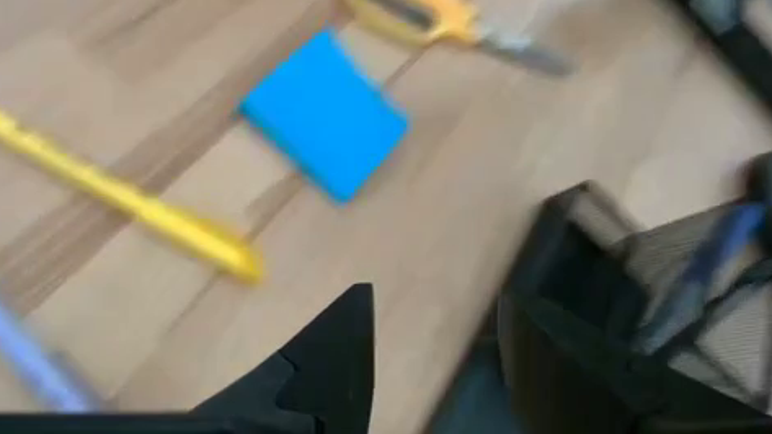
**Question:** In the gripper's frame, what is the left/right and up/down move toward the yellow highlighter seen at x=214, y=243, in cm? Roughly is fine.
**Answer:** 9 cm to the left, 4 cm down

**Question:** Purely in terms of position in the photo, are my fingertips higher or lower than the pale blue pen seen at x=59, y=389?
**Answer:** higher

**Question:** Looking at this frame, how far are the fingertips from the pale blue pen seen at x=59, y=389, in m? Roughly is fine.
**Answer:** 0.17 m

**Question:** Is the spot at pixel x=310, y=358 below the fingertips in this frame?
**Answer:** yes

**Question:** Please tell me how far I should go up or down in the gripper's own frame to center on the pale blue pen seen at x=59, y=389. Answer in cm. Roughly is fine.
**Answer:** 8 cm down

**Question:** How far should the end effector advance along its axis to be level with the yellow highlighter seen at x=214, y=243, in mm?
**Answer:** 128 mm

